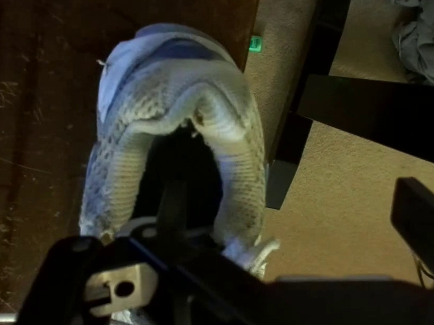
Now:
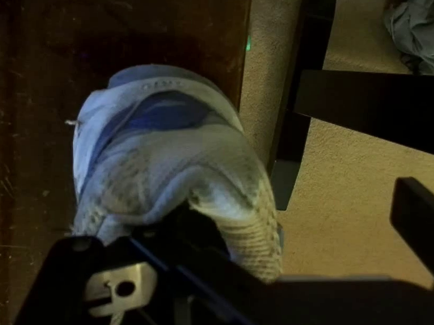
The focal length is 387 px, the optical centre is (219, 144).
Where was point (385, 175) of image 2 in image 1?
[379, 188]
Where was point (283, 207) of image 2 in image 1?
[277, 206]
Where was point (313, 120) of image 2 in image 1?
[315, 124]
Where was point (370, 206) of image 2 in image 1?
[362, 216]
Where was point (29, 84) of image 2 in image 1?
[67, 30]
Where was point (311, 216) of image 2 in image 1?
[303, 220]
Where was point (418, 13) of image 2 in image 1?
[426, 33]
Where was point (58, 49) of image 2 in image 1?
[95, 4]
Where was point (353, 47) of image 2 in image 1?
[360, 59]
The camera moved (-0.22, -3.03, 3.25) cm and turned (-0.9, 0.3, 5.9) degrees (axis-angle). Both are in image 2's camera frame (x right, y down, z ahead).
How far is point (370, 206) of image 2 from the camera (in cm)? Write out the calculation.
Same point in image 1: (362, 216)
Lens distortion: small
Without the rotation = (362, 216) rotated by (0.9, -0.3, -5.9) degrees = (366, 195)
Disparity in y = 195 − 206 = -11 px
Pixels from centre = 195 − 144 = 51 px
Depth = (focal length × move down − pixels from centre × move ahead) ÷ disparity = (387 × (-3.03) − 51 × 3.25) ÷ (-11) = (-1172.61 − 165.75) ÷ (-11) = -1338.36 ÷ (-11) = 121.7 cm
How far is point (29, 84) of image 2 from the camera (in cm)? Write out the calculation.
Same point in image 1: (67, 30)
Lens distortion: small
Without the rotation = (67, 30) rotated by (0.9, -0.3, -5.9) degrees = (53, 40)
Disparity in y = 40 − 84 = -44 px
Pixels from centre = 40 − 144 = -104 px
Depth = (focal length × move down − pixels from centre × move ahead) ÷ disparity = (387 × (-3.03) − (-104) × 3.25) ÷ (-44) = (-1172.61 − (-338)) ÷ (-44) = -834.61 ÷ (-44) = 19.0 cm
